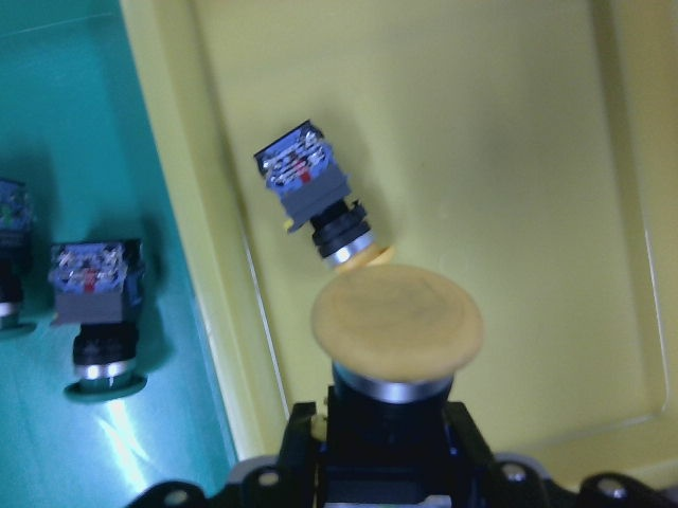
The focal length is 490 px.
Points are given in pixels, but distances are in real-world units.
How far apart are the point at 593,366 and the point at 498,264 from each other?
0.082 meters

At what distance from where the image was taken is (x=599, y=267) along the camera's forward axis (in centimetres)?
27.1

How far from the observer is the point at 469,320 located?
0.122 metres

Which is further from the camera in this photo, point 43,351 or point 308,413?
point 43,351

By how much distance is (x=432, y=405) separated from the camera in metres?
0.120

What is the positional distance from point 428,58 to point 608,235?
0.137 metres

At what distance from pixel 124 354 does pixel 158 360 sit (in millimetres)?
29

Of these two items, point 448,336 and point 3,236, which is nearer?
point 448,336

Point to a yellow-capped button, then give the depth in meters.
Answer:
(397,323), 0.120 meters

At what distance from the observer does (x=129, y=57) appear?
250mm

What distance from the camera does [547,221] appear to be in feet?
0.876

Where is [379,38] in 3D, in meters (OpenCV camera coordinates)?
(0.020, -0.111, 0.253)

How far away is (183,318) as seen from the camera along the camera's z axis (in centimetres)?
26.5

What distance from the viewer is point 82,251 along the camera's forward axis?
23.1 centimetres

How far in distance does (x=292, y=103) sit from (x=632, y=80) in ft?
0.585

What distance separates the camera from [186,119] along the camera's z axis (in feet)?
0.751

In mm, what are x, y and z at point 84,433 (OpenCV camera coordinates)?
(-142, 99, 271)

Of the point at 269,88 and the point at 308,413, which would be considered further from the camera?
the point at 269,88
